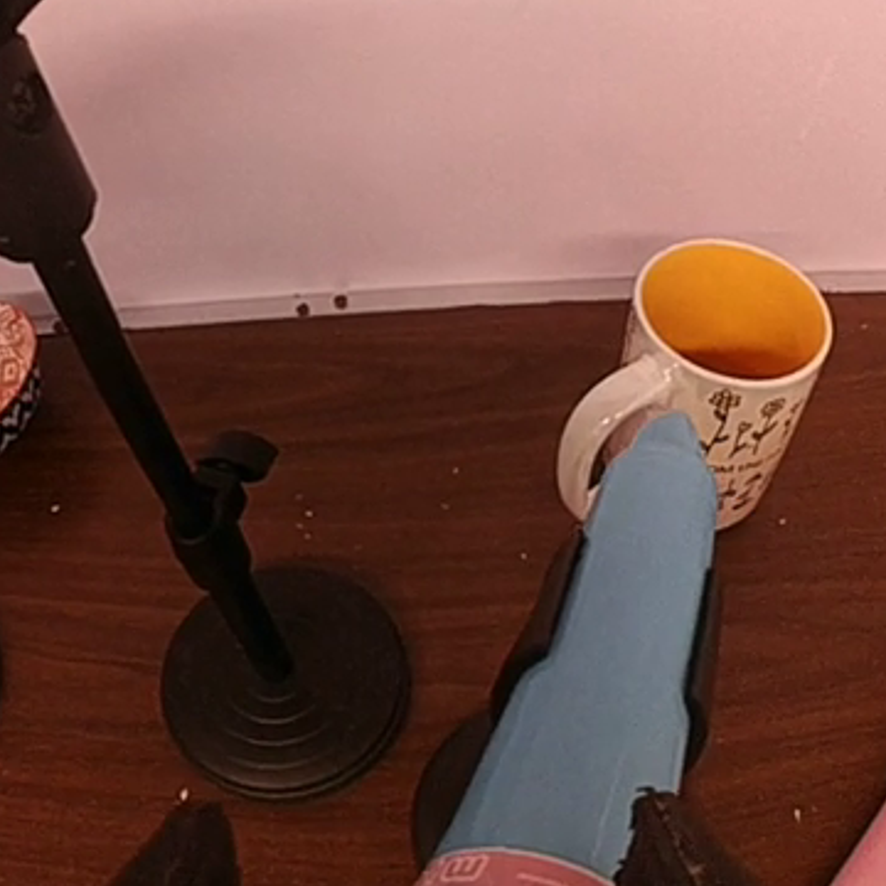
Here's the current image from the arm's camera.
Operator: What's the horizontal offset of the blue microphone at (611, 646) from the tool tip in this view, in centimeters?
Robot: right 3.3 centimeters
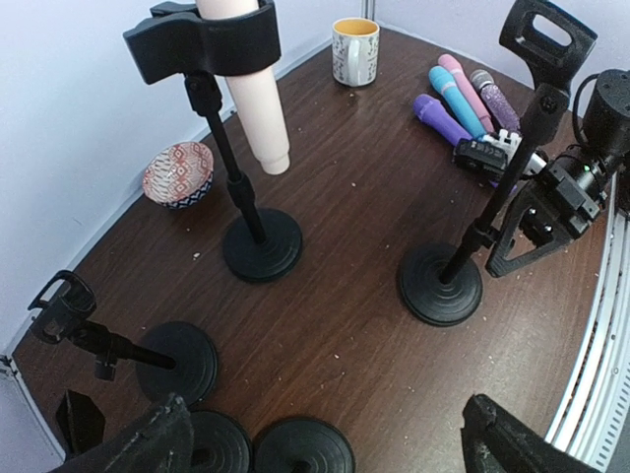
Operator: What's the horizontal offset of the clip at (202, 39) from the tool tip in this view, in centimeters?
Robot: left 7.3 centimeters
